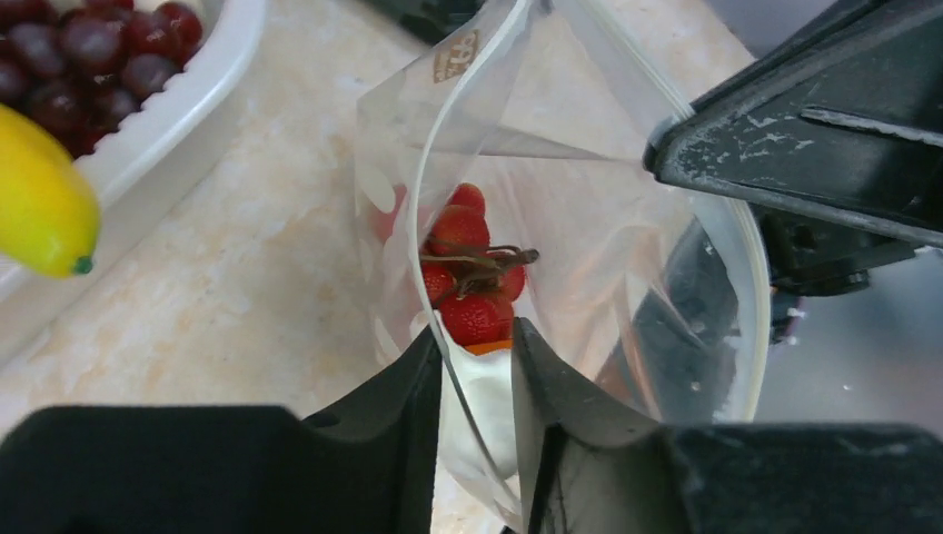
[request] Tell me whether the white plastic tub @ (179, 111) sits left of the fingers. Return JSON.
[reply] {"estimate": true}
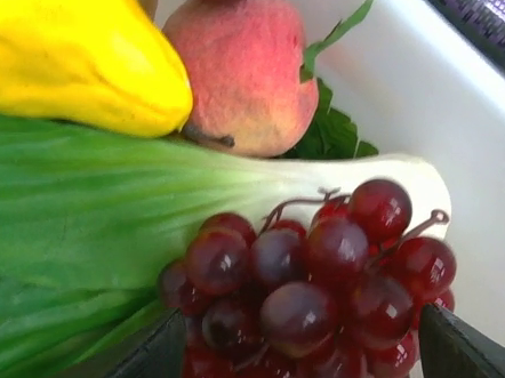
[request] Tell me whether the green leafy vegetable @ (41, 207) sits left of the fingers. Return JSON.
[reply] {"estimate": true}
